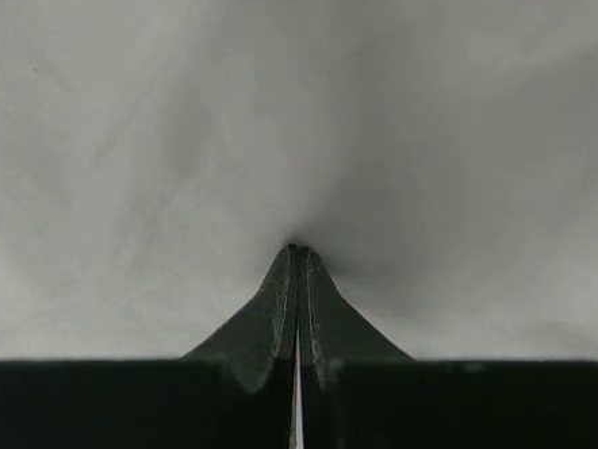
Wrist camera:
Query: What's the distance to point <567, 177> from the camera position?
Result: ~0.134 metres
Query: What's the distance to point <455, 260> from the camera position?
Result: ~0.147 metres
Query: What's the distance to point <54, 125> from the camera position?
Result: ~0.151 metres
